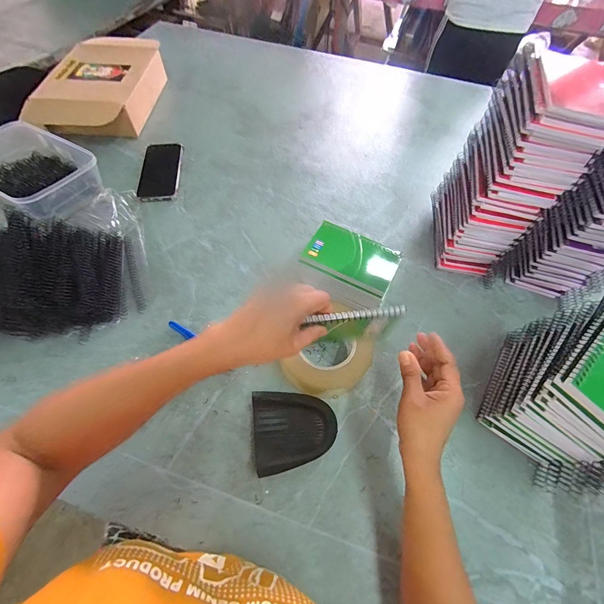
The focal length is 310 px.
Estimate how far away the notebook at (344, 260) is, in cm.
45.1
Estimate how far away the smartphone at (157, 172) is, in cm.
63.8
